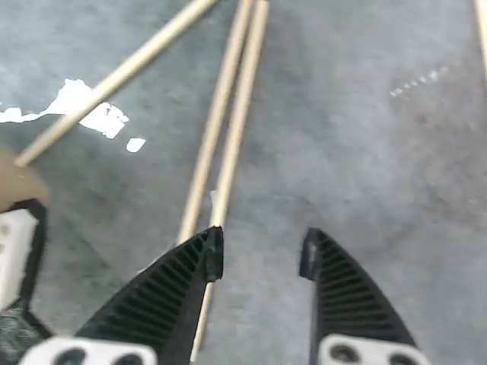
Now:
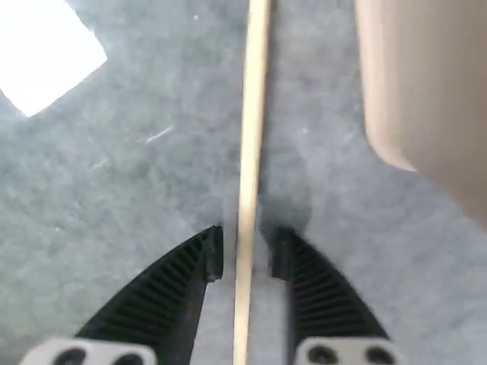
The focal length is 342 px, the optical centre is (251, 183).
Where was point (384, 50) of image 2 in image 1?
out of view
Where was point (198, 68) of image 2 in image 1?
[468, 220]
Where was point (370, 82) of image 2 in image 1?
out of view
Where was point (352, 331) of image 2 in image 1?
on the gripper
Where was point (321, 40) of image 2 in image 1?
out of view
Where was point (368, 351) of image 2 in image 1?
on the gripper
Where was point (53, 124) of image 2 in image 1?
[388, 259]
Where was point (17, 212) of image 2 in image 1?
hidden
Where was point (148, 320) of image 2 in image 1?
on the gripper
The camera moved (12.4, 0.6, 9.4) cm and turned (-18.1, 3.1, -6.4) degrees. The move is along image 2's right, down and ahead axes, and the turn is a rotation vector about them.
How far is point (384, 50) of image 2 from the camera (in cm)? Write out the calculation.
In image 1: out of view, so can't triangulate
Estimated depth ≈ 8.8 cm
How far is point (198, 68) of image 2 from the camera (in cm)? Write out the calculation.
In image 1: (468, 220)
Lens distortion: small
With the camera's turn undone = (468, 220) rotated by (18.1, -3.1, 6.4) degrees = (445, 134)
Parallax in x = 445 - 198 = 247 px
Pixels from centre = 445 - 251 = 194 px
Depth = (focal length · move right - pixels from centre · move ahead) / parallax = (342 · 12.4 - 194 · 9.4) / 247 = (4240.8 - 1823.6) / 247 = 2417.2 / 247 = 9.8 cm
